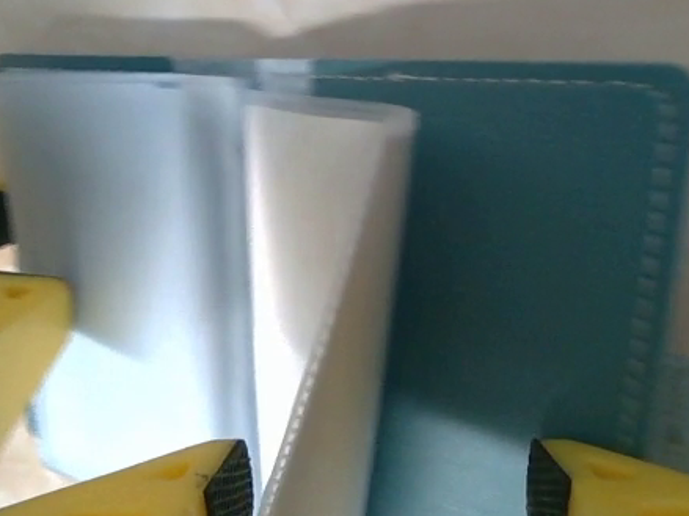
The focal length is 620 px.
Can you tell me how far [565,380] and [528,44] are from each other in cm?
5.3

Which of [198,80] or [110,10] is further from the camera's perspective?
[110,10]

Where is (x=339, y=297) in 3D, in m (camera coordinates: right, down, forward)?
(-0.001, 0.006, 0.095)

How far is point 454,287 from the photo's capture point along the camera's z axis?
3.86 inches

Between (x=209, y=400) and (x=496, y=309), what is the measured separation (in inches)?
2.53

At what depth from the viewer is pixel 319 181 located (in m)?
0.097

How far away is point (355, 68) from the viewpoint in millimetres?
98

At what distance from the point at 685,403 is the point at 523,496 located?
0.102 feet

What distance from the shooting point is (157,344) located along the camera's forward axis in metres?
0.131

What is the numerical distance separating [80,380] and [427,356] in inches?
3.47

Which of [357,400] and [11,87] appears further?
[11,87]

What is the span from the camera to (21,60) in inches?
6.03

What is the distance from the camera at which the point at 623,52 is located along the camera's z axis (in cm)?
8.9

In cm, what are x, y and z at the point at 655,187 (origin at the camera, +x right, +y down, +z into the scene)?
(4.1, -0.9, 7.9)

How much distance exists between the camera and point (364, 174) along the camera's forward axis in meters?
0.092

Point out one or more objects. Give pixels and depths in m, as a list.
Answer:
- teal cover (528, 247): 0.090 m

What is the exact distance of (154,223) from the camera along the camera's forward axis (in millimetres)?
123

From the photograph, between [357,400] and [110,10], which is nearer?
[357,400]
